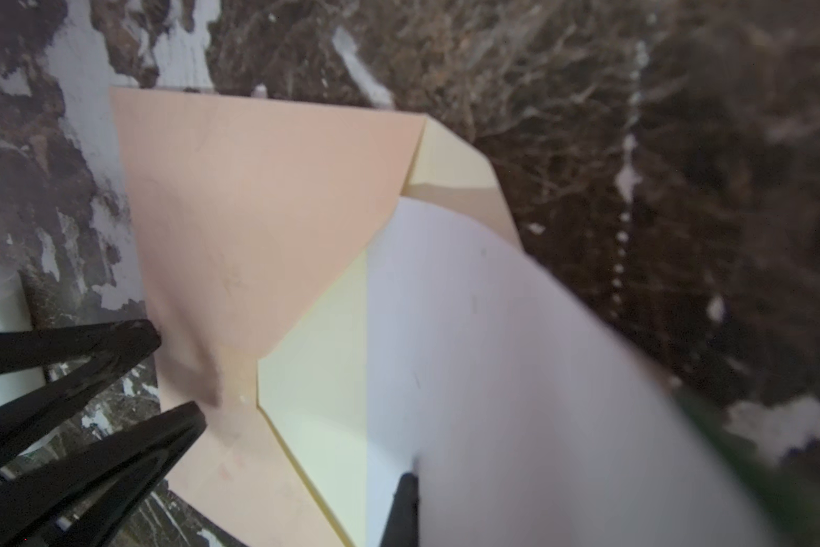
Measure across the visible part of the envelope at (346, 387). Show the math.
True size ≈ 12.5 cm
Endpoints: (305, 103), (370, 545)
Apparent size = sqrt((370 - 305)^2 + (545 - 103)^2) = 447 px
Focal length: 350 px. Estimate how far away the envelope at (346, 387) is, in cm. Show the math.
Distance from the camera = focal length * true size / apparent size = 350 * 12.5 / 447 = 9.8 cm
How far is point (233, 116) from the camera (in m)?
0.095
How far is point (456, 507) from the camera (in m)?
0.084
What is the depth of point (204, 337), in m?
0.124
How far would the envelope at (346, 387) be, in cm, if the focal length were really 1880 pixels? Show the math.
Distance from the camera = focal length * true size / apparent size = 1880 * 12.5 / 447 = 52.6 cm
